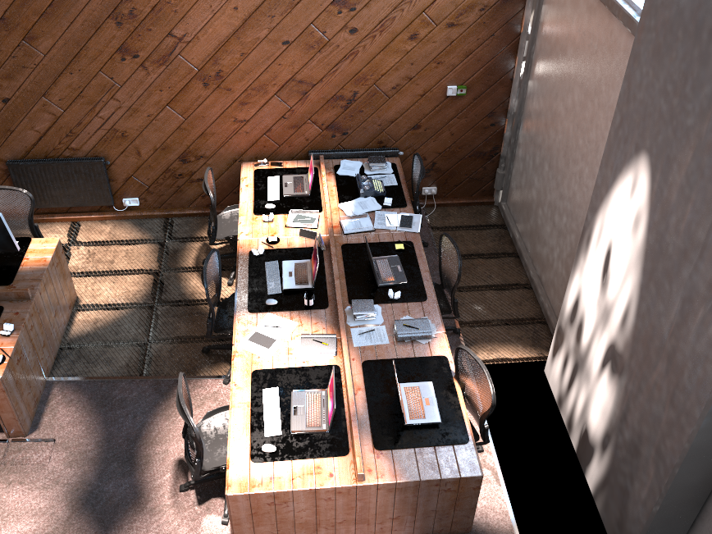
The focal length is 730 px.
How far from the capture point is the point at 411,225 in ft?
23.2

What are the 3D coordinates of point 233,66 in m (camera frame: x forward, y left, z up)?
(7.34, 1.24, 2.02)

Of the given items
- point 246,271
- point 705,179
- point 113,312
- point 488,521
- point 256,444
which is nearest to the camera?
point 705,179

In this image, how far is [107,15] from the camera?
6.90 m

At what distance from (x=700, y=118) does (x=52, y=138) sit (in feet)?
20.8

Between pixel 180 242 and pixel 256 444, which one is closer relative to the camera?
pixel 256 444

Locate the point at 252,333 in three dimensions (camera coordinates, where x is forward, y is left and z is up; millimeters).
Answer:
(5947, 846, -541)

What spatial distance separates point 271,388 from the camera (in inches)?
216

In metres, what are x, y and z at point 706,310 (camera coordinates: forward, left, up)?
(3.88, -1.88, -0.23)

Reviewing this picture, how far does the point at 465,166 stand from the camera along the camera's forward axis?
8380mm

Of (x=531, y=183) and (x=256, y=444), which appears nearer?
(x=256, y=444)

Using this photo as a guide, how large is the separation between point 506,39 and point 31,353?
5404mm

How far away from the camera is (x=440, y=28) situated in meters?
7.28

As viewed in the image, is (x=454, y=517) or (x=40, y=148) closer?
(x=454, y=517)

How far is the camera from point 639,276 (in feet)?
15.2

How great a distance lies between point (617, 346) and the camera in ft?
16.4

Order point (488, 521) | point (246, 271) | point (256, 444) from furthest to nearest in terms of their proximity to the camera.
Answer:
1. point (246, 271)
2. point (488, 521)
3. point (256, 444)

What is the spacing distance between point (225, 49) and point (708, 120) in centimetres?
486

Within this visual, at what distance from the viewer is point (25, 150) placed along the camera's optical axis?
25.4 ft

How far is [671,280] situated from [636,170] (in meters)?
0.78

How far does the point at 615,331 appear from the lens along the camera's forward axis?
5.01m

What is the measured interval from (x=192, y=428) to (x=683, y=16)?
3.91 metres

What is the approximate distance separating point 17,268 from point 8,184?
1.90 meters
